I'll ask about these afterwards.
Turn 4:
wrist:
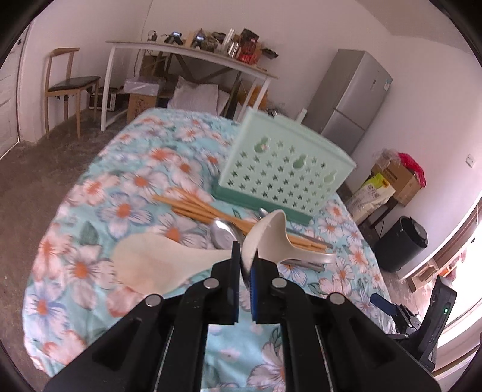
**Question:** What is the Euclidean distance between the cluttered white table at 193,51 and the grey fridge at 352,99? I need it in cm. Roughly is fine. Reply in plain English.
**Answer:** The real-world distance between the cluttered white table at 193,51 and the grey fridge at 352,99 is approximately 173cm.

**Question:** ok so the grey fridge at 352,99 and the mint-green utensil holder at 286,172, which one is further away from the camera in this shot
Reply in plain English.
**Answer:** For the grey fridge at 352,99 versus the mint-green utensil holder at 286,172, the deeper object is the grey fridge.

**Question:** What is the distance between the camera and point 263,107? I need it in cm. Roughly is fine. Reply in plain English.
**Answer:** The camera sees point 263,107 at a depth of 191cm.

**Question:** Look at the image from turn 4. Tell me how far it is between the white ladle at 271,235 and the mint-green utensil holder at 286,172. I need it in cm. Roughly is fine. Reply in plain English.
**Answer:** The distance from the white ladle at 271,235 to the mint-green utensil holder at 286,172 is 14cm.

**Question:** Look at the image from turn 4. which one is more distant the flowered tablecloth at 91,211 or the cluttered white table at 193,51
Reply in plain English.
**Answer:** Measured from the camera, the farther of the flowered tablecloth at 91,211 and the cluttered white table at 193,51 is the cluttered white table.

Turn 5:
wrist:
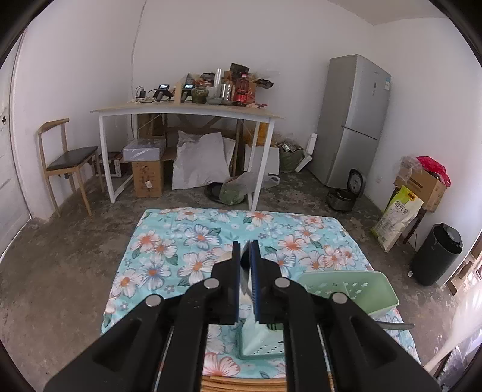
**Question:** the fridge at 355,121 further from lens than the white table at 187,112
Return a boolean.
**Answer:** True

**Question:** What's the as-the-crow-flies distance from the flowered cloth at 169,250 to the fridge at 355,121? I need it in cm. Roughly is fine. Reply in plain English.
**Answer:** Measured in 3D, the distance from the flowered cloth at 169,250 to the fridge at 355,121 is 205cm.

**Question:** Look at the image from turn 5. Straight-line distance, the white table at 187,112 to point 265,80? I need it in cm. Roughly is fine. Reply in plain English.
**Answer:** Going straight from the white table at 187,112 to point 265,80 covers 129cm.

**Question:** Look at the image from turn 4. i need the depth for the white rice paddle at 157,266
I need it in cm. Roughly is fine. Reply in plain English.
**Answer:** The range from the camera to the white rice paddle at 157,266 is 16cm.

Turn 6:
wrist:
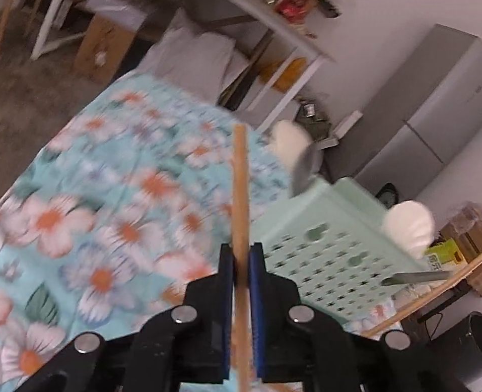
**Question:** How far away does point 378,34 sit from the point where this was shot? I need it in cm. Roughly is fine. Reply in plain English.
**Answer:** Point 378,34 sits 199cm from the camera.

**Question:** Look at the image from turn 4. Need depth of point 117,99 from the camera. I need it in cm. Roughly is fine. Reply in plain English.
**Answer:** The camera sees point 117,99 at a depth of 129cm.

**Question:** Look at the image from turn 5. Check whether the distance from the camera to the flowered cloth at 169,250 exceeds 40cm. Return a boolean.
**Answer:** False

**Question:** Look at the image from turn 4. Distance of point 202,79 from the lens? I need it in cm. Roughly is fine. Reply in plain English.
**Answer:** Looking through the camera, point 202,79 is about 165cm away.

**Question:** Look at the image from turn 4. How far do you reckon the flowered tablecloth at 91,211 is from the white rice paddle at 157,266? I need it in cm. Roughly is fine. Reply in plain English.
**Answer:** Taking depth into account, the flowered tablecloth at 91,211 and the white rice paddle at 157,266 are 10cm apart.

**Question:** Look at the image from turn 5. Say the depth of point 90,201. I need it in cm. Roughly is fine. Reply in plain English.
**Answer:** The camera sees point 90,201 at a depth of 113cm.

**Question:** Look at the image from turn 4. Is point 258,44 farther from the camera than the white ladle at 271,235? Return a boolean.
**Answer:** True

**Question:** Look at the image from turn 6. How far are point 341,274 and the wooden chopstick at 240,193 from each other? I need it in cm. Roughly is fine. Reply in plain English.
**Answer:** The segment joining point 341,274 and the wooden chopstick at 240,193 has a length of 22cm.

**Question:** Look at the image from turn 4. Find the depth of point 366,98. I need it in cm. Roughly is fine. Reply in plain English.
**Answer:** Relative to the camera, point 366,98 sits at a depth of 152cm.

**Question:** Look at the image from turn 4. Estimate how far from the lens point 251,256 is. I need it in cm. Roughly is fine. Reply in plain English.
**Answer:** From the look of it, point 251,256 is 11cm from the camera.

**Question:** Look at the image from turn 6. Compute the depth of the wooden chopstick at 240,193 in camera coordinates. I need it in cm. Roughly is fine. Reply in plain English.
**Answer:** The camera is separated from the wooden chopstick at 240,193 by 11cm.

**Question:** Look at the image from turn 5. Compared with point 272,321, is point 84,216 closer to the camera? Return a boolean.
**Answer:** False

